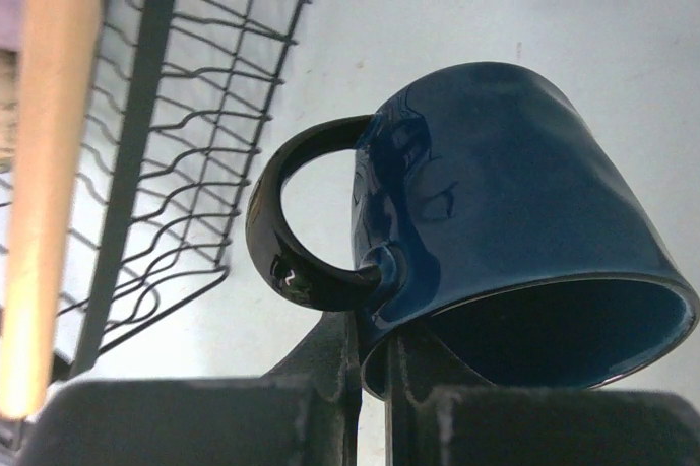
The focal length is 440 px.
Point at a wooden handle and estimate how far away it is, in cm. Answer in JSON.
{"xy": [60, 20], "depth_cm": 13.0}
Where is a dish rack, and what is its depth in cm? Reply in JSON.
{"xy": [180, 104], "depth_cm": 35.6}
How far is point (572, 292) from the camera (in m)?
0.15
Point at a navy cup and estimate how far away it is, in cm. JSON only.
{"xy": [511, 256], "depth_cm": 9.6}
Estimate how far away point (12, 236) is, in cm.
16.2
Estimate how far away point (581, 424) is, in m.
0.03
